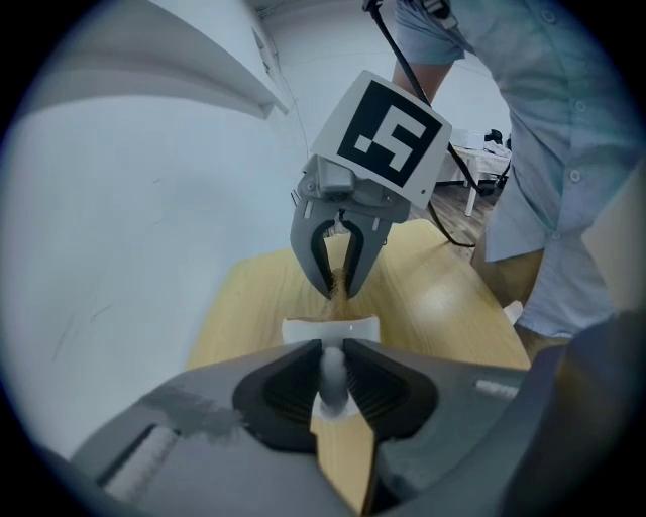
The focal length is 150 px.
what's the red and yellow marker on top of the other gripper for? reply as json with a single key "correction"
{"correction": "the marker on the other gripper is black and white, not red and yellow"}
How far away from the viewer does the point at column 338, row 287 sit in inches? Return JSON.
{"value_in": 6.5}
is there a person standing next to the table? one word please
yes
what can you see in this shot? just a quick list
two grippers, wooden table, white scoop-like item, person, black cable, pale walls
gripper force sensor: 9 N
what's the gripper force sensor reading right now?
the gripper force sensor reads 9 N.
